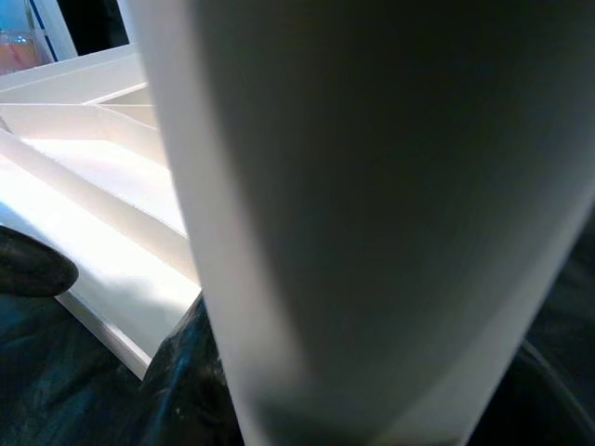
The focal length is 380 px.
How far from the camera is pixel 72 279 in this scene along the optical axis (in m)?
0.128

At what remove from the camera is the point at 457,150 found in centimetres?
4.6

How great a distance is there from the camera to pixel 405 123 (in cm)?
4.3

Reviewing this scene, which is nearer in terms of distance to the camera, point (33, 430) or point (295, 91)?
point (295, 91)

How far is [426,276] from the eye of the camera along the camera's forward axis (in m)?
0.053

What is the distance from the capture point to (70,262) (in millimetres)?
130

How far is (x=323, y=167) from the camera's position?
47 millimetres

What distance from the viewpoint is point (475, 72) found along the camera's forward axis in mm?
43

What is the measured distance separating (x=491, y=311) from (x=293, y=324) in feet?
0.107

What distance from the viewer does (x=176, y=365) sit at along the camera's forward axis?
0.061 metres

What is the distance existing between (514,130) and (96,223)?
194mm

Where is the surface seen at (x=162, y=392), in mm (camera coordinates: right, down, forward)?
(-21, 27, 58)

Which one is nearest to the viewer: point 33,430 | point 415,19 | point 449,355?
point 415,19

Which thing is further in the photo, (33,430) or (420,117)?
(33,430)

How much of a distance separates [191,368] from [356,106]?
48 mm

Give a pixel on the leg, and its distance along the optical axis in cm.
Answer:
(372, 214), 4.8 cm

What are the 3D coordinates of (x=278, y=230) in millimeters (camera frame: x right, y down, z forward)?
(-3, 2, 52)

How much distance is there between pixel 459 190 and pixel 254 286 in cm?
3.3
